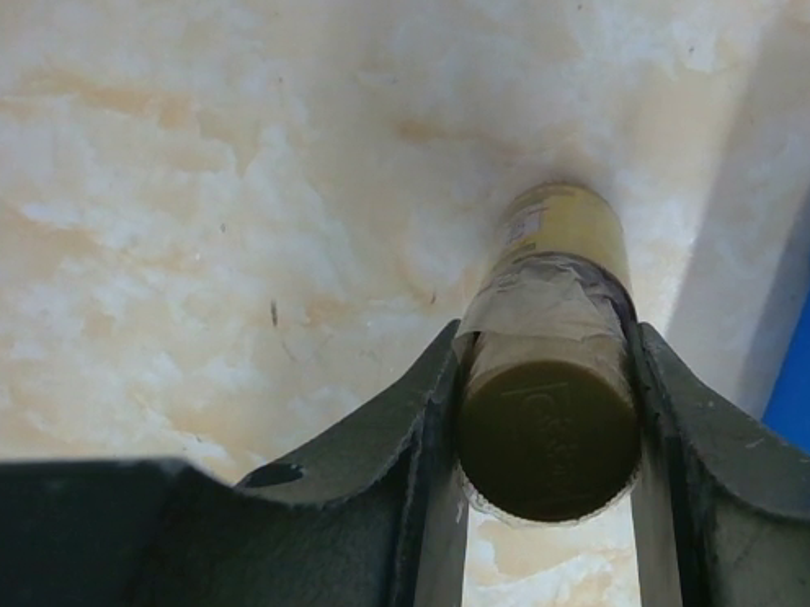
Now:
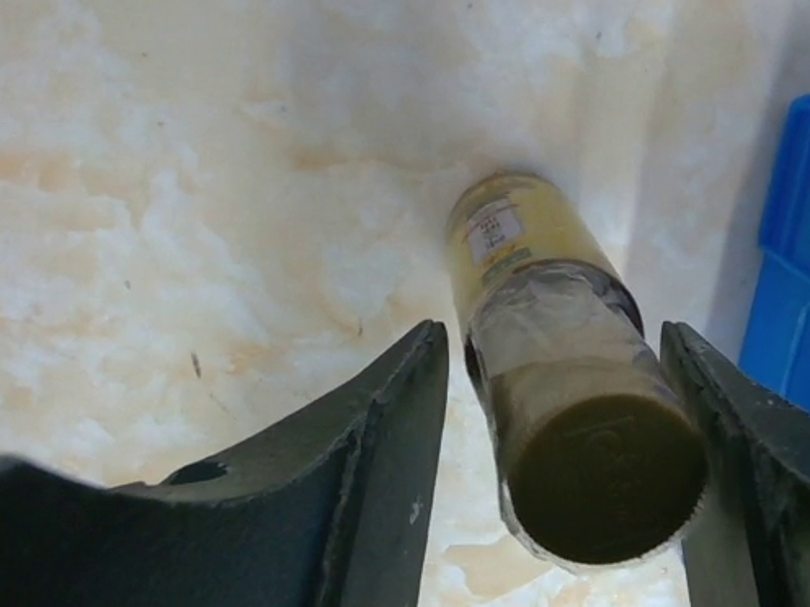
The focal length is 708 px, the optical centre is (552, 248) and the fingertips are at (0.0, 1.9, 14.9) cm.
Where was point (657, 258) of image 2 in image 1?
[717, 264]
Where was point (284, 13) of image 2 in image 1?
out of view
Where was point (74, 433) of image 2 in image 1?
[147, 365]
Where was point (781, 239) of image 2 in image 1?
out of view
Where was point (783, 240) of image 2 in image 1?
out of view
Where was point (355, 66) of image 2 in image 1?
[467, 48]
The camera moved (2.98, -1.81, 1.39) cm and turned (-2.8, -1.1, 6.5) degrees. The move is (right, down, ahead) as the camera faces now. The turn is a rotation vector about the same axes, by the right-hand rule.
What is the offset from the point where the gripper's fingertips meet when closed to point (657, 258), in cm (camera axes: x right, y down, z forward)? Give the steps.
Match in image 1: (717, 264)
Lens distortion: small
With the camera's turn undone = (717, 264) rotated by (2.8, 1.1, -6.5) degrees = (730, 210)
Parallax in x = 730 − 657 = 73 px
Pixels from centre = 730 − 552 = 178 px
Depth = (focal length × move right − pixels from centre × move ahead) / parallax = (708 × 2.98 − 178 × 1.39) / 73 = (2109.84 − 247.42) / 73 = 1862.42 / 73 = 25.5 cm
Right of the camera = (x − centre x) × depth / focal length = (657 − 552) × 25.5 / 708 = 3.8 cm
Down from the camera = (y − centre y) × depth / focal length = (258 − 248) × 25.5 / 708 = 0.4 cm
Offset = (right, down, depth) − fingertips = (3.8, 0.4, 25.5) − (0.0, 1.9, 14.9) = (3.8, -1.5, 10.6) cm
Between the fingers? no
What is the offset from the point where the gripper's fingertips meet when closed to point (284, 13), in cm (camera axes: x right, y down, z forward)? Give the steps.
Match in image 1: out of view, so can't triangulate
Depth ≈ 21.5 cm
Right of the camera = (x − centre x) × depth / focal length = (284 − 552) × 21.5 / 708 = -8.1 cm
Down from the camera = (y − centre y) × depth / focal length = (13 − 248) × 21.5 / 708 = -7.1 cm
Offset = (right, down, depth) − fingertips = (-8.1, -7.1, 21.5) − (0.0, 1.9, 14.9) = (-8.1, -9.0, 6.6) cm
Between the fingers? no
